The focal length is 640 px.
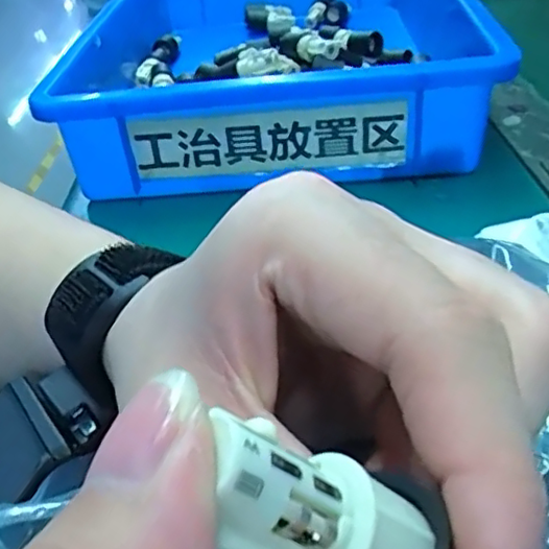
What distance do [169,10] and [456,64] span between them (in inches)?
17.01

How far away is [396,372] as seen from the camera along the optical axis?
99mm

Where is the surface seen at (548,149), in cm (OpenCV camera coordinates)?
(19.2, -8.7, 45.3)

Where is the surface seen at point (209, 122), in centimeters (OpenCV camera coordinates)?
(-4.0, -9.3, 38.8)

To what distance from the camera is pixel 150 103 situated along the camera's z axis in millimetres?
377

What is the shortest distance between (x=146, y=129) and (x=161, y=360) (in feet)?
0.91

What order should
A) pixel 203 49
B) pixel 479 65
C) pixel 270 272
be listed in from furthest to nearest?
pixel 203 49 > pixel 479 65 > pixel 270 272

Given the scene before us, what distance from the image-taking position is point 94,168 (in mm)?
399

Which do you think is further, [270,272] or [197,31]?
[197,31]

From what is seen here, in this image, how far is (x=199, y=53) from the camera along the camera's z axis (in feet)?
2.13

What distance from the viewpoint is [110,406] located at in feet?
0.60

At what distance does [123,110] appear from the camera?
0.38m

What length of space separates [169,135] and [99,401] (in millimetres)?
242

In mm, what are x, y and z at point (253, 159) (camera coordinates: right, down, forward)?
(-14, -73, 401)

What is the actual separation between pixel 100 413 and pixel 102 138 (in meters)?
0.24

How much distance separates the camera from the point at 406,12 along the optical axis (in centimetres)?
65.1

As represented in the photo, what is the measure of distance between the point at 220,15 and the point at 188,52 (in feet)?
0.28

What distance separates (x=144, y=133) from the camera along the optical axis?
393 millimetres

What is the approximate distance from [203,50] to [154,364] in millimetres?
574

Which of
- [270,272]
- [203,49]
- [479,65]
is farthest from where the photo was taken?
[203,49]

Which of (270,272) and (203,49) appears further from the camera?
(203,49)

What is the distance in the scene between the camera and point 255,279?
123 mm
